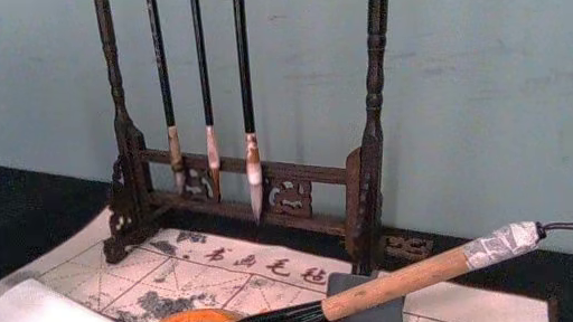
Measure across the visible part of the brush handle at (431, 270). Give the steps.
Real size ~ 11.4 cm
Edges: (324, 311), (540, 230)
Size in the image = sqrt((540 - 324)**2 + (311 - 230)**2) = 231 px
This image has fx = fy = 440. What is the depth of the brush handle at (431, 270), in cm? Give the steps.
Distance from the camera = focal length * real size / size in the image = 440 * 11.4 / 231 = 21.7 cm
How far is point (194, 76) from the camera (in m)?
0.534
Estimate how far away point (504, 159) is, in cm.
41.3
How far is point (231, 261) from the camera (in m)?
0.445
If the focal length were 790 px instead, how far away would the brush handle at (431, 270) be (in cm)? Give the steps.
Distance from the camera = focal length * real size / size in the image = 790 * 11.4 / 231 = 39.0 cm
